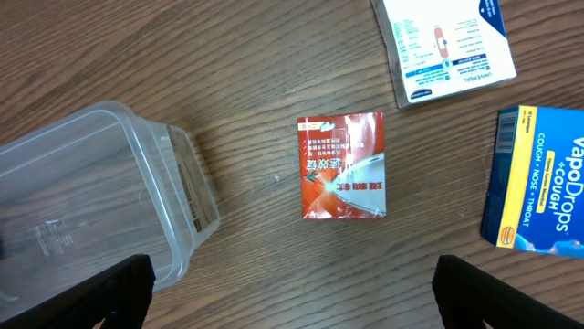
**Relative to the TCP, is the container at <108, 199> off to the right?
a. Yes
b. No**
b

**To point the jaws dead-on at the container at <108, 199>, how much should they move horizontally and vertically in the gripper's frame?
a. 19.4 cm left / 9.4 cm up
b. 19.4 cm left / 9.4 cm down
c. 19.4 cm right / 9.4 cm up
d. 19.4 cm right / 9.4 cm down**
b

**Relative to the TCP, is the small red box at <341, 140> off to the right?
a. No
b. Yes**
b

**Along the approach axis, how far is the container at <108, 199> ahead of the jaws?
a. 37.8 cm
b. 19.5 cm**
b

